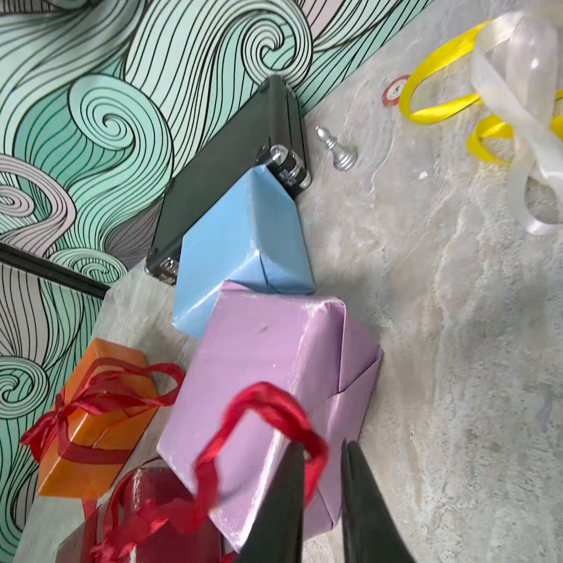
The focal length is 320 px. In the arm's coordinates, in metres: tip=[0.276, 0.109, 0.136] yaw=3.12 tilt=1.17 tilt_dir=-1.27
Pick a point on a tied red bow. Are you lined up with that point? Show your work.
Tied red bow: at (100, 395)
Spot straight below the gripper: (458, 484)
Offset right in the picture ≈ -0.366 m
Offset up in the picture ≈ 0.089 m
Picture right, in the arm's axes = (cos(yaw), sin(yaw)) = (cos(3.12), sin(3.12)) = (-1.000, 0.022)
Picture up, in the arm's axes = (-sin(yaw), cos(yaw)) = (-0.022, -1.000)
Move = offset right × picture right + offset up × picture up = -0.366 × (-1.000, 0.022) + 0.089 × (-0.022, -1.000) = (0.364, -0.097) m
Goal = tip + move = (0.276, 0.109) + (0.364, -0.097) = (0.640, 0.012) m
Distance to move = √(0.364² + (-0.097)²) = 0.377 m
Lined up (within 0.02 m)? 0.377 ≥ 0.02, so no
